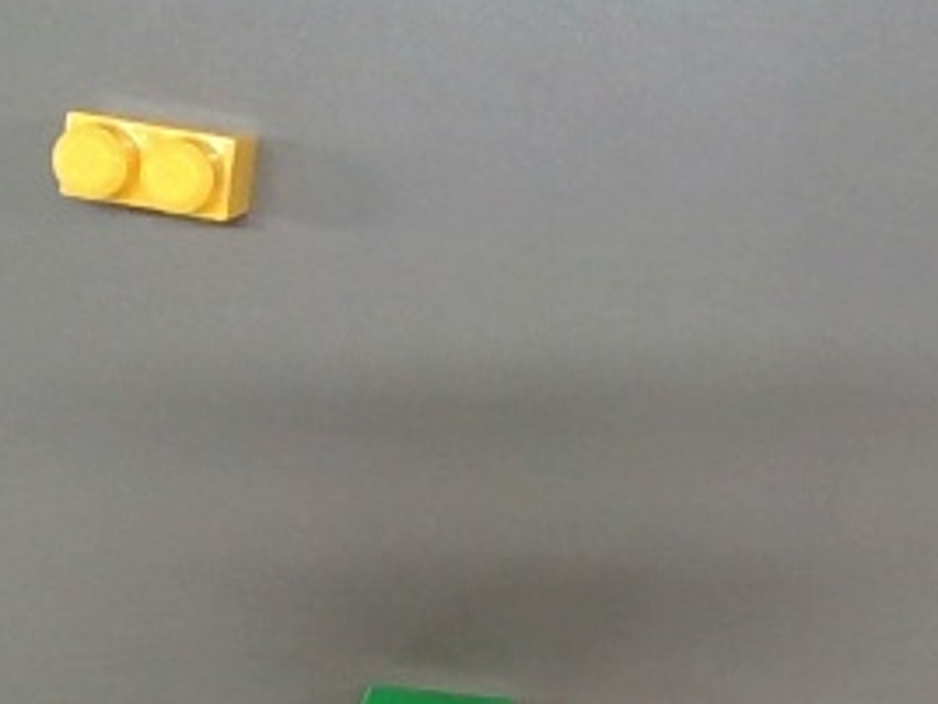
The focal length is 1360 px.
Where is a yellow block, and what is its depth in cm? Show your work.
Location: (141, 166)
Endpoints: (53, 152), (250, 182)
Size in pixels = sqrt((250 - 53)**2 + (182 - 152)**2) = 199 px
True size ~ 7.1 cm
Distance = focal length * true size / size in pixels = 1360 * 7.1 / 199 = 48.5 cm
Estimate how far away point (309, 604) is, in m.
0.579
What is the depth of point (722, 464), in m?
0.565
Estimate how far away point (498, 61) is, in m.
0.529
